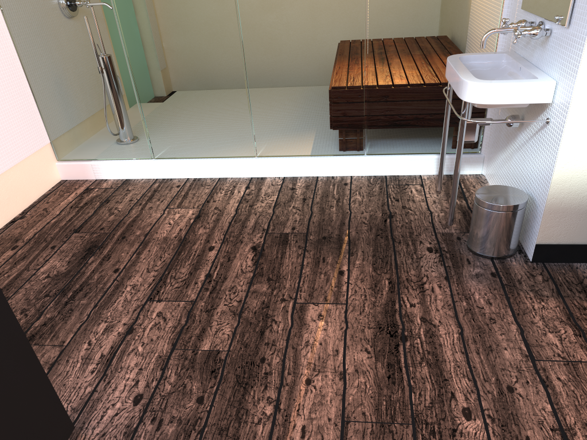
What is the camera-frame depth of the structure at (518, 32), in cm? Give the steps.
Opposite edges: (480, 41), (550, 28)
Actual size across the view: about 29.9 cm
Size in the image = sqrt((550 - 480)^2 + (41 - 28)^2) = 71 px
Focal length: about 510 px
Distance = focal length * actual size / size in the image = 510 * 29.9 / 71 = 214.8 cm
